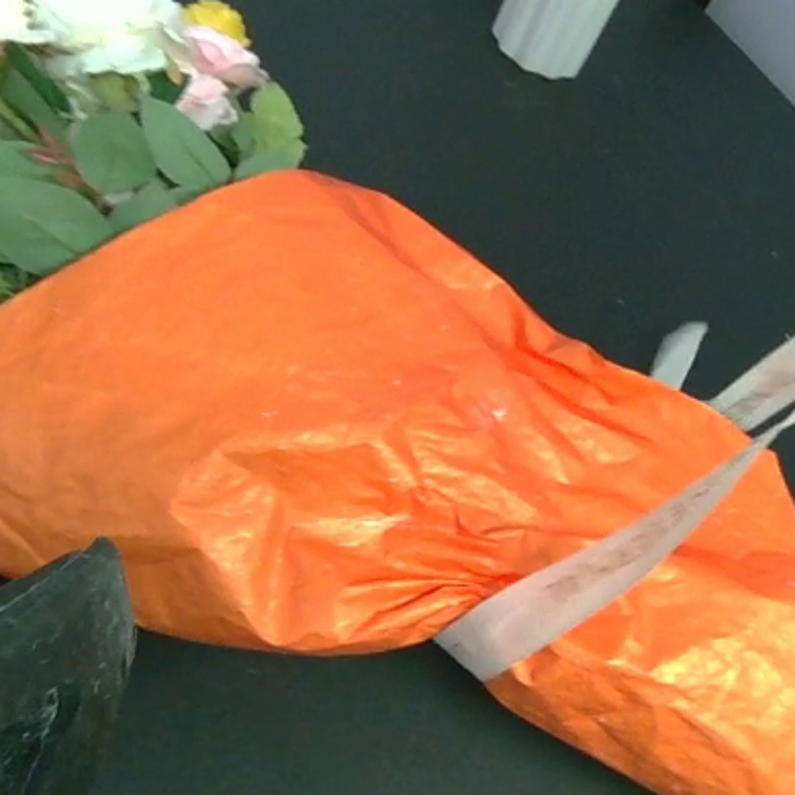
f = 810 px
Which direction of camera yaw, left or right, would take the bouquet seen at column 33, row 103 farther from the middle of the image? Right
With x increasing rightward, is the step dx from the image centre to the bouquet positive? No
